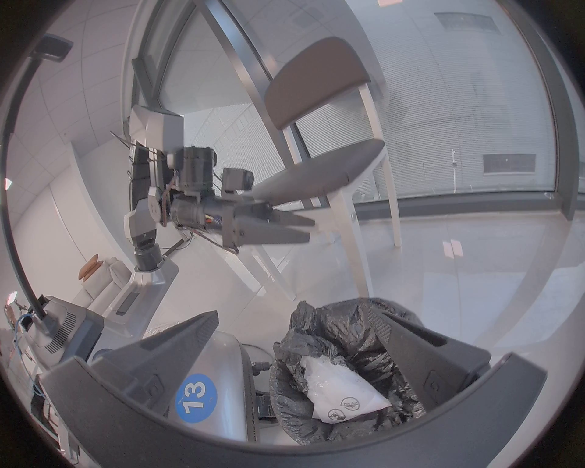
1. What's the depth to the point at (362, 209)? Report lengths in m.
About 0.806 m.
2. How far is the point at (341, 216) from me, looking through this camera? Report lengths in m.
About 0.217 m.
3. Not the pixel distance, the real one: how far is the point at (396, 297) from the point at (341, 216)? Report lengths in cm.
About 40.3 cm.
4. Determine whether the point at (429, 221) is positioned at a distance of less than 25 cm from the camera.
No.
